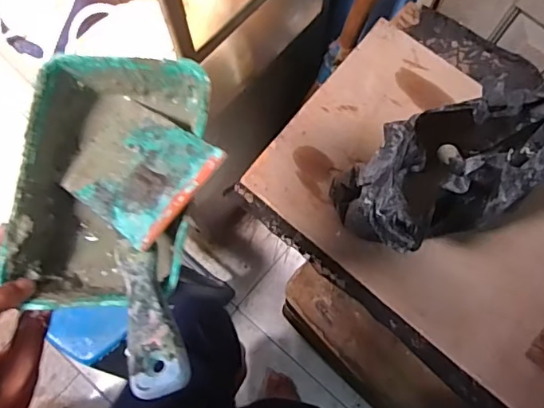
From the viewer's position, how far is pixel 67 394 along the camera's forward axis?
54.56 inches

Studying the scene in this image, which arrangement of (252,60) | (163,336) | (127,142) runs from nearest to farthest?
(163,336)
(127,142)
(252,60)

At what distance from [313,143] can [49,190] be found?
41.4 centimetres

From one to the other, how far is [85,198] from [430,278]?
1.500ft

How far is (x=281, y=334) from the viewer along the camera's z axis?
138.4 cm

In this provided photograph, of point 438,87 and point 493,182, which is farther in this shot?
point 438,87

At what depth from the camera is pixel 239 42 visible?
0.73 meters

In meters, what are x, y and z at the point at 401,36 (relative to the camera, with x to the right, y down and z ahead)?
(0.185, -0.240, 0.739)

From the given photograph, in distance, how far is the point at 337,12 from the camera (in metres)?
0.92

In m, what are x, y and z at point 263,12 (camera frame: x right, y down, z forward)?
(-0.012, -0.268, 0.723)

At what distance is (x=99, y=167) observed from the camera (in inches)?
14.11

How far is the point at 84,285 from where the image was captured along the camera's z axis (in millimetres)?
354

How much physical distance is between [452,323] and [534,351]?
93mm

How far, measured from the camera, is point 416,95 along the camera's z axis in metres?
0.71

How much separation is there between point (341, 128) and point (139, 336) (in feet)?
1.61

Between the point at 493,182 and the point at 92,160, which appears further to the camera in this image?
the point at 493,182

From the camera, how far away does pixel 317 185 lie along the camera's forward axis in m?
0.68

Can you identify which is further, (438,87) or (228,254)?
(228,254)

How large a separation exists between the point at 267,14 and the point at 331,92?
5.82 inches

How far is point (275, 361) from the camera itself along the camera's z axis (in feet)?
4.51

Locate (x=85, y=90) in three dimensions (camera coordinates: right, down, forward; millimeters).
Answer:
(-137, -83, 380)

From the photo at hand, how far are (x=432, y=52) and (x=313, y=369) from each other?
35.97 inches

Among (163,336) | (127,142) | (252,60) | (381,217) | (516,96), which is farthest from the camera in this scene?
(252,60)
